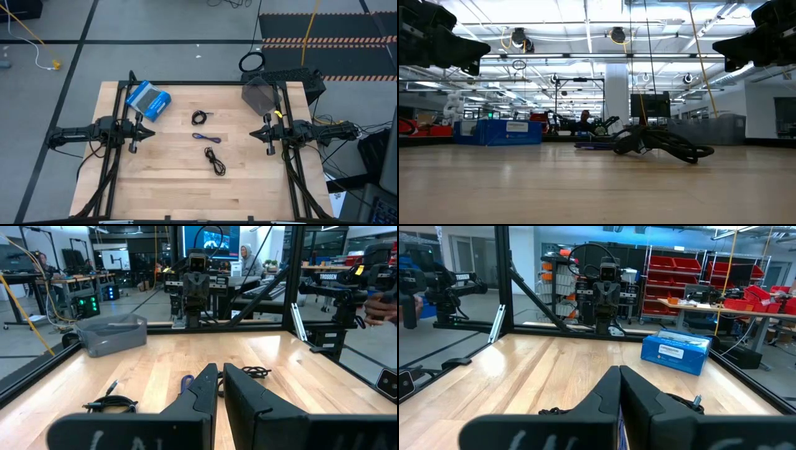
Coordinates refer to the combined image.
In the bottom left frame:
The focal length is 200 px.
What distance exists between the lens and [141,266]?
5.525m

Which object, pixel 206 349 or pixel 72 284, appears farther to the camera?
pixel 72 284

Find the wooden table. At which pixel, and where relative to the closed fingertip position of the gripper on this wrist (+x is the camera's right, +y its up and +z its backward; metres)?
(154, 360), offset (-0.134, -0.038, -0.440)

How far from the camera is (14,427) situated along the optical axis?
1.065ft

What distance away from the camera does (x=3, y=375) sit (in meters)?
2.132

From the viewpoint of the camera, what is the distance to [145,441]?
0.036 meters

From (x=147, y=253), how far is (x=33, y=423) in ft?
19.014

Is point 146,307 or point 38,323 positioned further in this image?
point 146,307

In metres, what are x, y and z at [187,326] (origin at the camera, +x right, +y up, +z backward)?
(-0.048, 0.052, -0.762)

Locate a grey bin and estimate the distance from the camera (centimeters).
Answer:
[111, 335], 57.7 centimeters

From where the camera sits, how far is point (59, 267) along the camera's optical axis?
4.632 m

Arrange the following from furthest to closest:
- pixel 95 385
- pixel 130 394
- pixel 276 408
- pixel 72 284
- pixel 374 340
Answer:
pixel 72 284
pixel 374 340
pixel 95 385
pixel 130 394
pixel 276 408

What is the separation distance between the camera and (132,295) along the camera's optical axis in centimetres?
612.5

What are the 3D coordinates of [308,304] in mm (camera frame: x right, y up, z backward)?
(2712, 880, -5027)

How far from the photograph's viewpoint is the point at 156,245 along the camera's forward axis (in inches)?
208.66

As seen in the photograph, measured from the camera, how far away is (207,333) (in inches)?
29.61

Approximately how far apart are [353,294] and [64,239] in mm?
5900

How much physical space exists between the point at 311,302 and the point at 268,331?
17.435ft

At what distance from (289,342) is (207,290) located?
0.316 meters
